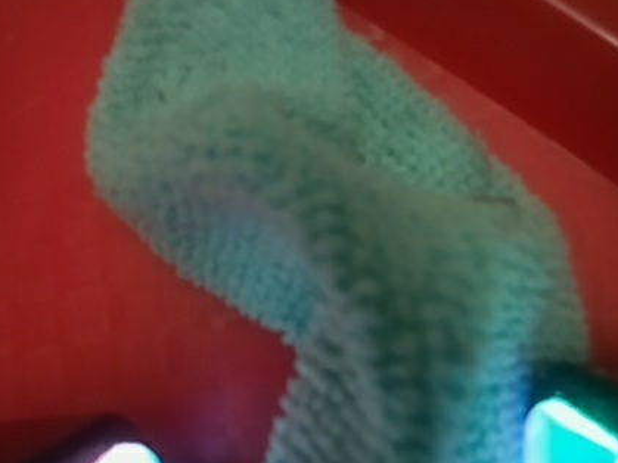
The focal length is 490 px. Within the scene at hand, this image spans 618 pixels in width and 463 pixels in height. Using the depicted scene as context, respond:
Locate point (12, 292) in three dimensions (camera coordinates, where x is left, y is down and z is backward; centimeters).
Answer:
(5.5, 1.1, -9.0)

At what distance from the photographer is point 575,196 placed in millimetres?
84

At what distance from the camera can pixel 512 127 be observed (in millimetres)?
86

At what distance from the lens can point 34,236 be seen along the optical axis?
0.302 ft

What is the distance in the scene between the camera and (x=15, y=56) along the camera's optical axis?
98 mm

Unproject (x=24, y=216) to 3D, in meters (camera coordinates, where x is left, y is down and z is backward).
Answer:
(0.054, -0.003, -0.093)

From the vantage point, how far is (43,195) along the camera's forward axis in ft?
0.307

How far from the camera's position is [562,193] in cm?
8.4

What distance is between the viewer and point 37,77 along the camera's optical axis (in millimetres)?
98

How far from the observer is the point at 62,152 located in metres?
0.095

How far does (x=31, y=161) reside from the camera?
0.312 ft
